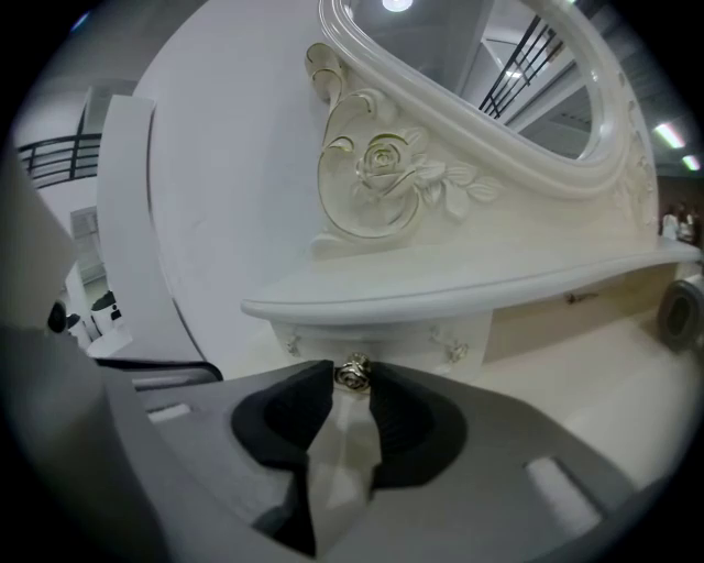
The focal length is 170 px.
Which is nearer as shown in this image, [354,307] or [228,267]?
[354,307]

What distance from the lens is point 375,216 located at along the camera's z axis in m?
0.185

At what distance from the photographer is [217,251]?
32.9cm

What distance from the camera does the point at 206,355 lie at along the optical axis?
591 millimetres

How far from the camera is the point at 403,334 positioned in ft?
0.329

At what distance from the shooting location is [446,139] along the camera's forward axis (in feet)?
0.432

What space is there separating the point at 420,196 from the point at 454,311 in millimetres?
148

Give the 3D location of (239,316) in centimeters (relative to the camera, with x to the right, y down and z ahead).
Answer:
(-30.1, 9.2, 37.8)

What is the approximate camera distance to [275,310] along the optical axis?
0.330ft

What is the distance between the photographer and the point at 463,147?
128 mm

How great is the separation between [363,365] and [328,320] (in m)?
0.047

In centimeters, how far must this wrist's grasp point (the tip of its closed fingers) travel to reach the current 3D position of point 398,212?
15.7

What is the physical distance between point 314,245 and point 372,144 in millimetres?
143

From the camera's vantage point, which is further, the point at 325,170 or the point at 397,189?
the point at 325,170

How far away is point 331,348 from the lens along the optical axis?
0.112 metres

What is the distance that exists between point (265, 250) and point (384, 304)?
0.287m

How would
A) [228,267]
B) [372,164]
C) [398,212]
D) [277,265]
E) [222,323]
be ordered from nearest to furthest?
[372,164]
[398,212]
[277,265]
[228,267]
[222,323]

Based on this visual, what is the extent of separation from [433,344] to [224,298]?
0.484 metres

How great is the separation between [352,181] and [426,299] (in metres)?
0.171

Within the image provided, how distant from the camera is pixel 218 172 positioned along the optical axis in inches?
10.29

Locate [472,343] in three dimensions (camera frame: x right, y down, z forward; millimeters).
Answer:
(84, 44, 99)

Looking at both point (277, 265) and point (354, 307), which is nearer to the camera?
point (354, 307)

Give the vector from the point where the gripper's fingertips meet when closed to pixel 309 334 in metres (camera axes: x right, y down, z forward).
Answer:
(-0.025, -0.014, 0.009)

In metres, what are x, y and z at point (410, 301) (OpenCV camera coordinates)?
(0.024, 0.009, 0.069)

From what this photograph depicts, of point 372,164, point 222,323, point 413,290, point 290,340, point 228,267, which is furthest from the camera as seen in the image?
point 222,323

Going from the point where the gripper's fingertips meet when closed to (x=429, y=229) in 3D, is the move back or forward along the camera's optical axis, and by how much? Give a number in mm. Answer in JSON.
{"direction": "forward", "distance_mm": 68}

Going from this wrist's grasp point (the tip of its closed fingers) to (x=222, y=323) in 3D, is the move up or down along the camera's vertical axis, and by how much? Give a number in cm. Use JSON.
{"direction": "down", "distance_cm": 7.9}
